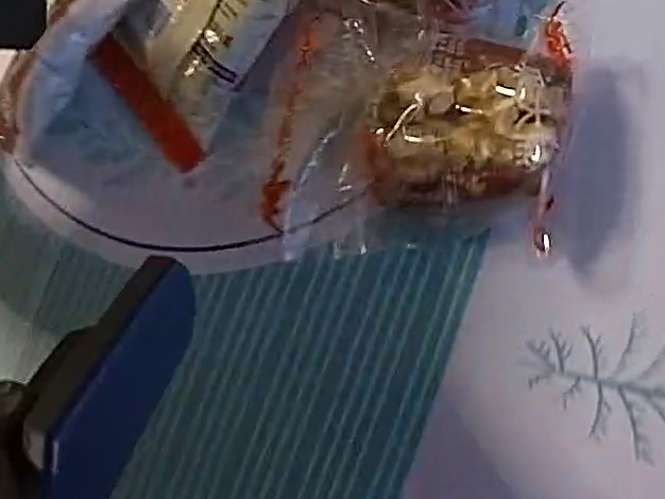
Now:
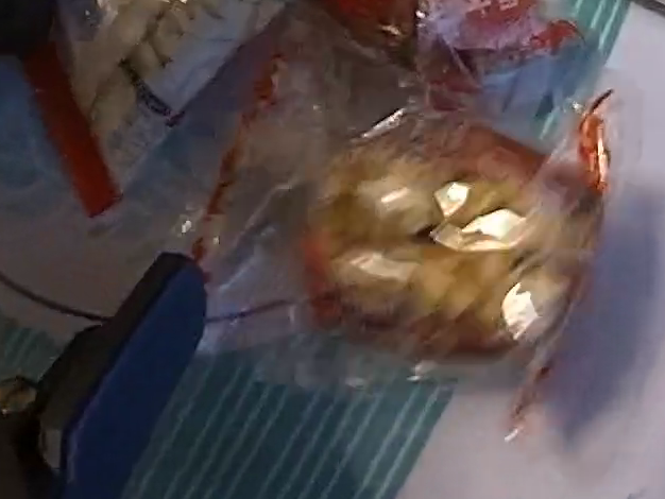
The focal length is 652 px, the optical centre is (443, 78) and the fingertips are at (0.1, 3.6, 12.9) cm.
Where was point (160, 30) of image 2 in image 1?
[219, 17]
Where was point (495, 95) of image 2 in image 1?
[480, 23]
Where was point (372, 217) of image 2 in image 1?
[412, 104]
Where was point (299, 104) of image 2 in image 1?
[335, 51]
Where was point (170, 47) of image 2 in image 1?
[230, 28]
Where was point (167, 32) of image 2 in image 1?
[225, 18]
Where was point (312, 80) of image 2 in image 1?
[343, 32]
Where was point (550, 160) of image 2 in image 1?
[528, 52]
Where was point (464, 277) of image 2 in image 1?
[484, 134]
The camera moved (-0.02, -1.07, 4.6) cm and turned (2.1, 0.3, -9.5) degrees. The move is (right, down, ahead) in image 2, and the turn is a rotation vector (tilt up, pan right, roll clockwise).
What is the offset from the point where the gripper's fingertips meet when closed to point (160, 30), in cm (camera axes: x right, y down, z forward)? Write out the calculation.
In image 1: (219, 17)
Lens distortion: too large to triangulate
Depth by eye ~ 12.9 cm
Right of the camera ~ -6.0 cm
Down from the camera ~ -1.0 cm
From the fingertips = (right, down, depth) - fingertips = (-6.0, -1.0, 12.9) - (0.1, 3.6, 12.9) = (-6.1, -4.6, 0.0) cm
Between the fingers? no
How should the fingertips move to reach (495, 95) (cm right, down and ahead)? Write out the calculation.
In image 1: (480, 23)
Lens distortion: small
With the camera's turn undone = (480, 23) rotated by (-2.1, -0.3, 9.5) degrees = (483, 53)
Parallax in y = 53 - 95 = -42 px
Pixels from centre = 53 - 78 = -25 px
Depth = (focal length * move down - pixels from centre * move ahead) / parallax = (652 * (-1.07) - (-25) * 4.6) / (-42) = (-697.64 - (-115)) / (-42) = -582.64 / (-42) = 13.9 cm
Right of the camera = (x - centre x) * depth / focal length = (495 - 443) * 13.9 / 652 = 1.1 cm
Down from the camera = (y - centre y) * depth / focal length = (95 - 78) * 13.9 / 652 = 0.4 cm
From the fingertips = (right, down, depth) - fingertips = (1.1, 0.4, 13.9) - (0.1, 3.6, 12.9) = (1.0, -3.2, 1.0) cm
Between the fingers? no
